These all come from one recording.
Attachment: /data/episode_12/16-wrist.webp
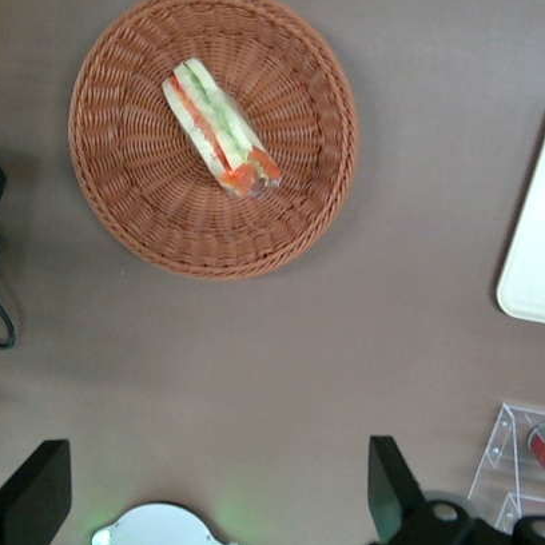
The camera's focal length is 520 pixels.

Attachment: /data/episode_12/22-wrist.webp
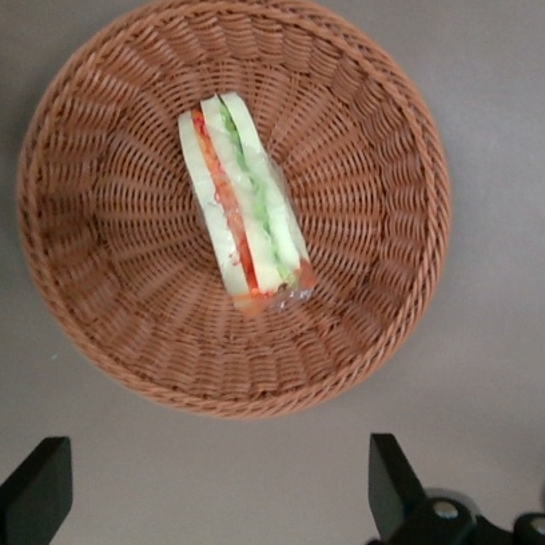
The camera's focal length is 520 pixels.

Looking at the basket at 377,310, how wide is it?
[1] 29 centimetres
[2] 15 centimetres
[1] 29 centimetres

